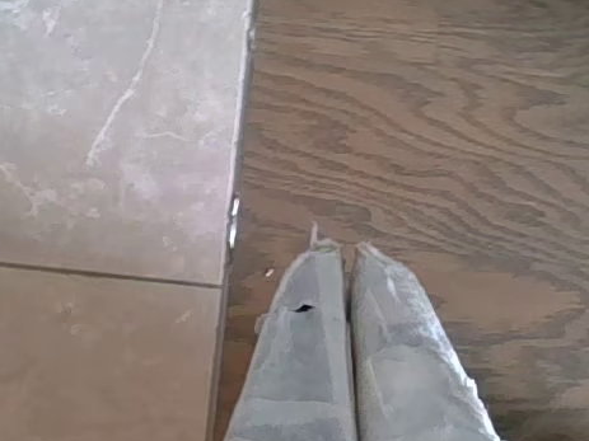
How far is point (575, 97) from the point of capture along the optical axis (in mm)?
602

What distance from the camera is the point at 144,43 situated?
23.57 inches

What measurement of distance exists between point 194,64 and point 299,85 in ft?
0.254

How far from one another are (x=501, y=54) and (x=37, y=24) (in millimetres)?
334

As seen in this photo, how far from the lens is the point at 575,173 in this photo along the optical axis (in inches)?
23.50

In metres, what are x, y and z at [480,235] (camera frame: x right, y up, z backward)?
(0.134, -0.012, -0.592)

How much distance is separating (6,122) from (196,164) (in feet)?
0.459

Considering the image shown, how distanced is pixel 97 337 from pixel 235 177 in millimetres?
152

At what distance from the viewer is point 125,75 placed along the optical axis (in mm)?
596

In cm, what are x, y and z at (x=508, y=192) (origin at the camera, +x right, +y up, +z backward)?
(15.4, 1.9, -59.5)

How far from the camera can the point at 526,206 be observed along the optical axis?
59.4 cm

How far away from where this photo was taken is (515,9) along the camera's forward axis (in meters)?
0.606

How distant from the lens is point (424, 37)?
60.3 centimetres

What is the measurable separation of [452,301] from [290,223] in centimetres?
12.9

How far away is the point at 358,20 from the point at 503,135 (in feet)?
0.434

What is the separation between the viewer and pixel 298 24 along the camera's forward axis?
1.977 ft

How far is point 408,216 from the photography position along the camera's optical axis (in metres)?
0.592

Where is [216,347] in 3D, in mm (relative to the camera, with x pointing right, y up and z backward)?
(-55, -92, -578)
